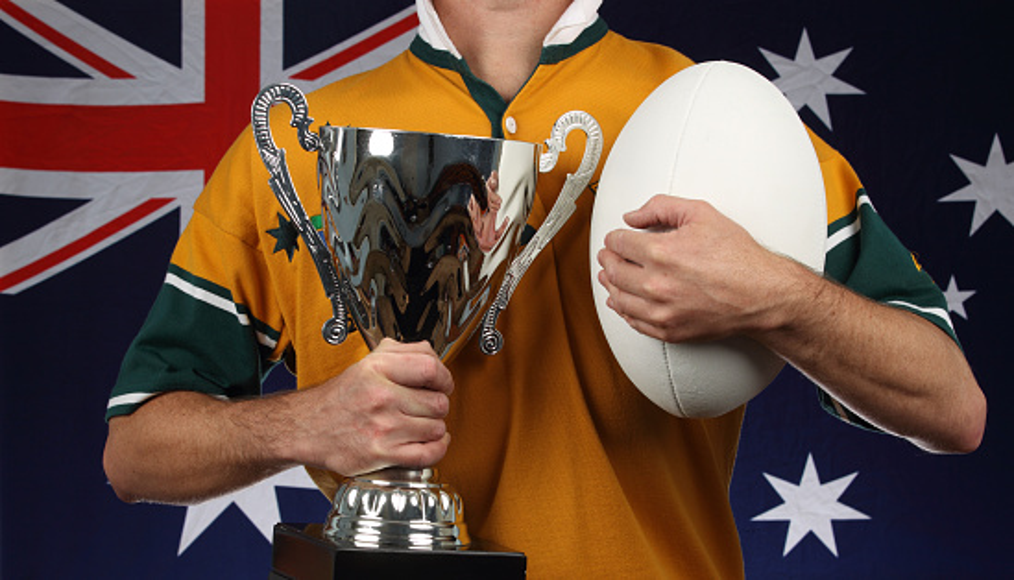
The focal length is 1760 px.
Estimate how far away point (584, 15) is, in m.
1.612
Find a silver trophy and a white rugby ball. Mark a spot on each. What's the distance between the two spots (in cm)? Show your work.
Silver trophy: at (418, 268), depth ~ 140.1 cm
White rugby ball: at (734, 176), depth ~ 135.0 cm
Difference across the image ~ 25.4 cm
Depth difference = 140.1 - 135.0 = 5.1 cm
Straight-line distance = sqrt(difference across the image**2 + depth difference**2) = sqrt(25.4**2 + 5.1**2) = 25.9 cm
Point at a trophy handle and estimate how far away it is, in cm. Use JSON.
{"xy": [292, 198], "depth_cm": 139.5}
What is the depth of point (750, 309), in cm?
131.1
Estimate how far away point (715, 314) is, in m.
1.310
